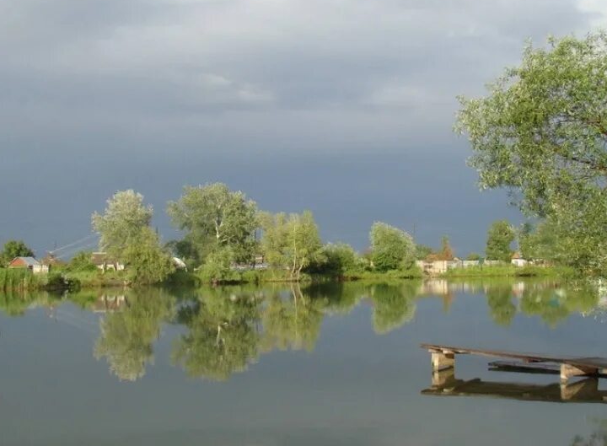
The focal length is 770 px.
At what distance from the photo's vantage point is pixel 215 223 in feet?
258

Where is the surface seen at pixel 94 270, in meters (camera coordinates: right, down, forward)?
(-20.36, 4.60, 74.45)

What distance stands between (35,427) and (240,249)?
210ft

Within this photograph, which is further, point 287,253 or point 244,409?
point 287,253

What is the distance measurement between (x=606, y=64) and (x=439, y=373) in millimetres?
7512

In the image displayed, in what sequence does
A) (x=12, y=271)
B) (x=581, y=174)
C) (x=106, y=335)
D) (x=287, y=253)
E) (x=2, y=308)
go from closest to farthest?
(x=581, y=174) → (x=106, y=335) → (x=2, y=308) → (x=12, y=271) → (x=287, y=253)

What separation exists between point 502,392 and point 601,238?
148 inches

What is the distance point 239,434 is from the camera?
1241 centimetres

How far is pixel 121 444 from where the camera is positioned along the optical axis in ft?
38.9

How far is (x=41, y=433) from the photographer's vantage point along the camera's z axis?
12.8m

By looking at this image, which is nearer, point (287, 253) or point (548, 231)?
point (548, 231)

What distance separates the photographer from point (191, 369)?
1947 centimetres

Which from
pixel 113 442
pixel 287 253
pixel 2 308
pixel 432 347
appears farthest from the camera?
pixel 287 253

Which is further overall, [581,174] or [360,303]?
[360,303]

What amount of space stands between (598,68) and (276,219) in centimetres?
6368

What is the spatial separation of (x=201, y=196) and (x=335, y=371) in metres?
61.5

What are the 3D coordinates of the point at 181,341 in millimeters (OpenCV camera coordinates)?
(-4051, 3955, 25429)

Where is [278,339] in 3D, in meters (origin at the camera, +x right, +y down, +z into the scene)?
(-0.85, 3.97, 26.07)

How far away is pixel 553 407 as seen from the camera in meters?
14.2

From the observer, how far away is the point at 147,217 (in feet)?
256

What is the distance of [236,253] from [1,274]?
77.7 feet

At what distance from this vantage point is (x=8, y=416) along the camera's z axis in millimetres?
14193

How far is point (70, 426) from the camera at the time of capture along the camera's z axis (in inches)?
523
